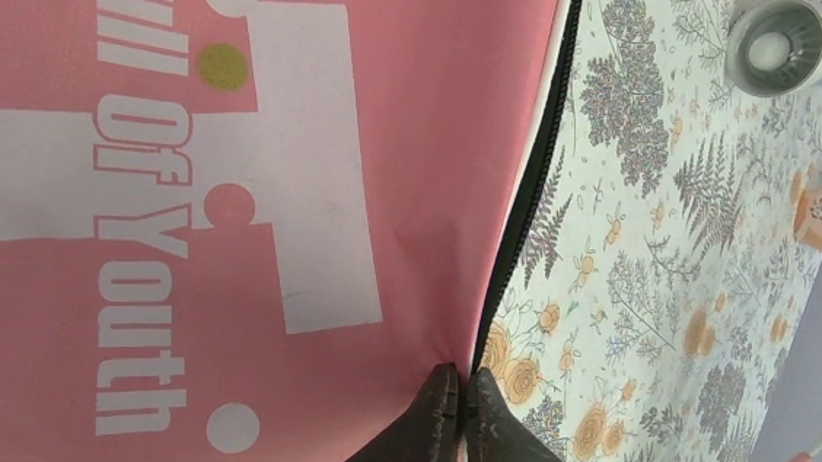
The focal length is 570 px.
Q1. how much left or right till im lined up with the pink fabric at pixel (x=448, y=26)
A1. 0.4 centimetres to the left.

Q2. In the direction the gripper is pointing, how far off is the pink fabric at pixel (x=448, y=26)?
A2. 7.1 centimetres.

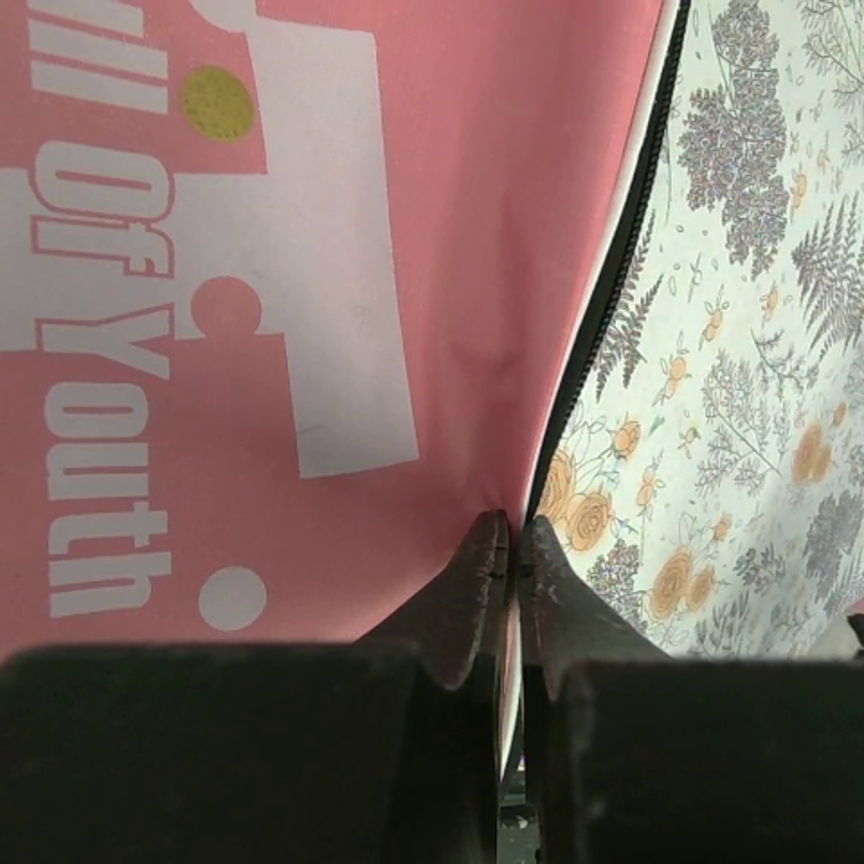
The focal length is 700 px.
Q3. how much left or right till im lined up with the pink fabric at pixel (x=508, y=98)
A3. 0.1 centimetres to the left.

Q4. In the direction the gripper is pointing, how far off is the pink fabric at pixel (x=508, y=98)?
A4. 6.1 centimetres.

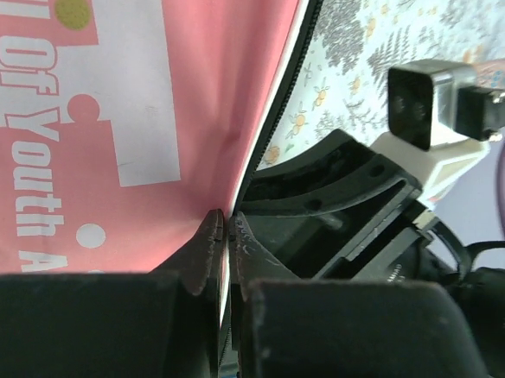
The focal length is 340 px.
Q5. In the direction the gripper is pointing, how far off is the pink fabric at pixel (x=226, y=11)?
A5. 5.2 centimetres.

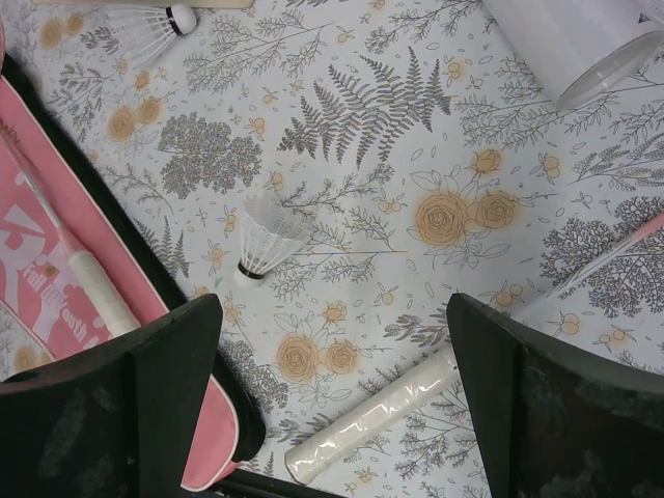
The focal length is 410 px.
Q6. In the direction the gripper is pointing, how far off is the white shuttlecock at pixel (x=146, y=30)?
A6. 34.7 centimetres.

